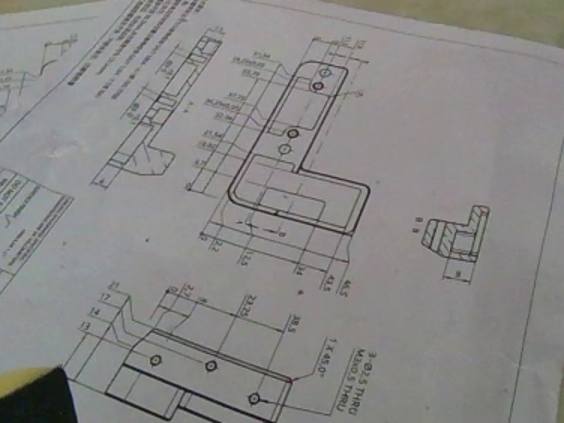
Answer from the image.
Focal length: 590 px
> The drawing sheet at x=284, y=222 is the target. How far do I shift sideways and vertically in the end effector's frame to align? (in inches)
left 0.9 in and down 1.0 in
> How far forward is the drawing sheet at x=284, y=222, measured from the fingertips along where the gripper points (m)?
around 0.096 m
